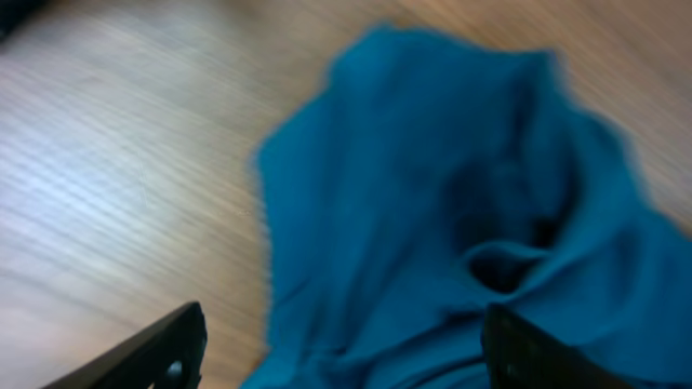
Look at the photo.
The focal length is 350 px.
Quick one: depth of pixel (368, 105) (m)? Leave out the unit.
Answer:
0.176
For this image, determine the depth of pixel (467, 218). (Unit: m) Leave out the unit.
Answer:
0.204
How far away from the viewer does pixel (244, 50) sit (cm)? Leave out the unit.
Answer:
16.4
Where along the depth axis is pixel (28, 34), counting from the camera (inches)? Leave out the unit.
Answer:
6.0
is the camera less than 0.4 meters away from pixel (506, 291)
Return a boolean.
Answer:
true
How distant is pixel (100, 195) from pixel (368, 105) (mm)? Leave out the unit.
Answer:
146
